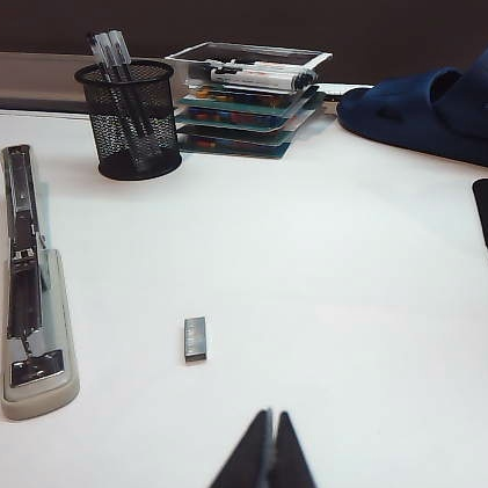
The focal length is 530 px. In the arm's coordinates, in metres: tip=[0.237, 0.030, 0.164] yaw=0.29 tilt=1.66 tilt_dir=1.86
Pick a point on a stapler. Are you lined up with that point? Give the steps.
Stapler: at (41, 371)
Where the gripper would land if lowered vertically: below the image
Gap right in the image: about -0.150 m
Gap up in the image: about 0.152 m
Image right, in the arm's axes = (cos(yaw), sin(yaw)) = (cos(0.29), sin(0.29)) = (0.958, 0.286)
Image up, in the arm's axes = (-sin(yaw), cos(yaw)) = (-0.286, 0.958)
Move = gap right * image right + gap up * image up = -0.150 * (0.958, 0.286) + 0.152 * (-0.286, 0.958) = (-0.187, 0.103) m
Target = tip + move = (0.237, 0.030) + (-0.187, 0.103) = (0.050, 0.133) m
Length of the move = sqrt((-0.187)^2 + 0.103^2) = 0.213 m
Lined up (within 0.02 m)? 0.213 >= 0.02, so no
